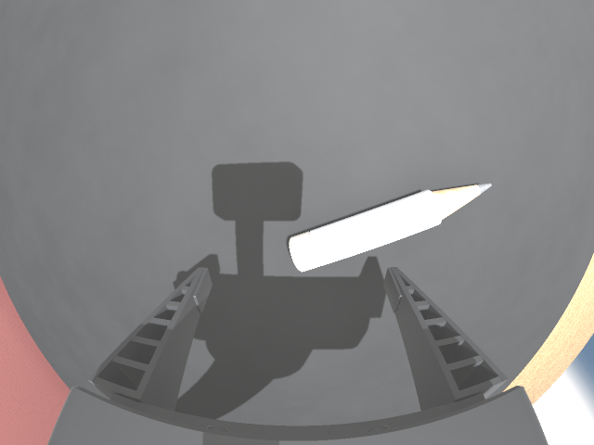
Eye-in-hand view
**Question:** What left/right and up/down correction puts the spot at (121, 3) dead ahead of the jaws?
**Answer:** Left 109 millimeters, up 155 millimeters

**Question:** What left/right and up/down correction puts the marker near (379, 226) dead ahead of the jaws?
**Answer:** Right 36 millimeters, up 23 millimeters

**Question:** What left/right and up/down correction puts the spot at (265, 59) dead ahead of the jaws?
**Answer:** Left 15 millimeters, up 95 millimeters

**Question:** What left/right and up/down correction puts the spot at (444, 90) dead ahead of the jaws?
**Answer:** Right 73 millimeters, up 87 millimeters

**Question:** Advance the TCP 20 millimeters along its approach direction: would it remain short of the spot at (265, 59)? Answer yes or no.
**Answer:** Yes

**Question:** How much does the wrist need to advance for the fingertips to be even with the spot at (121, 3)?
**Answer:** 51 millimeters

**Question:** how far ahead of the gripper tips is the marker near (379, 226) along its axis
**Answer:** 8 millimeters

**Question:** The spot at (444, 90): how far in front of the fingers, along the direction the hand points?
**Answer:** 32 millimeters

